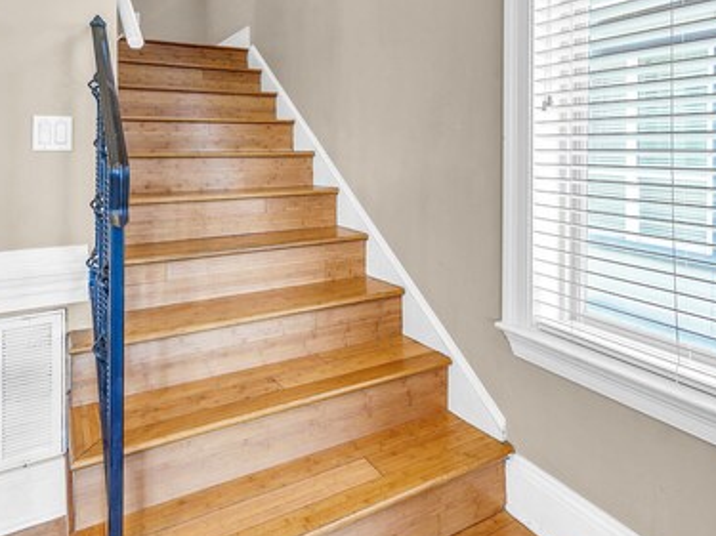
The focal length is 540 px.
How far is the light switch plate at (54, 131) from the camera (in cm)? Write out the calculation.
Opposite edges: (31, 133), (73, 133)
True size ≈ 13.2 cm
Size in pixels = 73 − 31 = 42 px
Distance from the camera = focal length × true size ÷ size in pixels = 540 × 13.2 ÷ 42 = 169.7 cm
